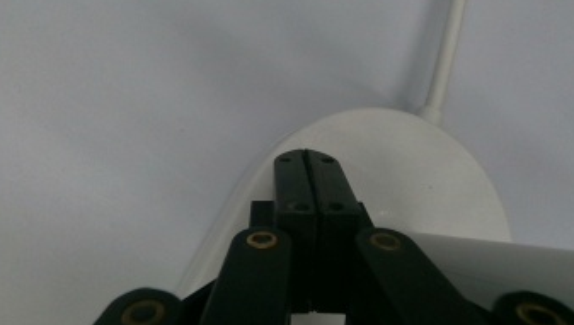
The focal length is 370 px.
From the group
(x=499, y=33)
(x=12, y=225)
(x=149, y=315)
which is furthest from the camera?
(x=499, y=33)

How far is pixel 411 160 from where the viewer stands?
14.2 cm

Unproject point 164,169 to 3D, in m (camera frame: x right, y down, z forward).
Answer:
(-0.045, 0.002, 0.132)

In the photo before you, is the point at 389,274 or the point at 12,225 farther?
the point at 12,225

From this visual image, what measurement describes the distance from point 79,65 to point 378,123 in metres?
0.111

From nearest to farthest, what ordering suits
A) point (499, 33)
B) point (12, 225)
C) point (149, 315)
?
point (149, 315) → point (12, 225) → point (499, 33)

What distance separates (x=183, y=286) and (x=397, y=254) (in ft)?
0.282

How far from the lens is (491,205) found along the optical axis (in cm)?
14.7

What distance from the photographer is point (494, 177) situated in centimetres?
17.4

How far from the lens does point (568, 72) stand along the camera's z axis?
194mm

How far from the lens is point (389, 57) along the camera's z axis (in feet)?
0.539

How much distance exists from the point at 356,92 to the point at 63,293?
0.132m

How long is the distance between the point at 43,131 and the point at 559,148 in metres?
0.225

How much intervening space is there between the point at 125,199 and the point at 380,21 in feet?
0.426

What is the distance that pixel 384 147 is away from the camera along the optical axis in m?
0.140

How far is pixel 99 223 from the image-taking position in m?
0.124

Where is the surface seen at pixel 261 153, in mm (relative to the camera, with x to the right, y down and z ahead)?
(-10, -3, 143)

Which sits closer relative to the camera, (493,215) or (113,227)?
(113,227)

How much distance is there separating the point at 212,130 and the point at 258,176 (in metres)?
0.025

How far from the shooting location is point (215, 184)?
0.136 m

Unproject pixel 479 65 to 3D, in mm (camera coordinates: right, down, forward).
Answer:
(90, -46, 178)

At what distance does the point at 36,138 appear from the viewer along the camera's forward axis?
0.121 m

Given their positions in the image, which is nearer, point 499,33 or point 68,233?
point 68,233
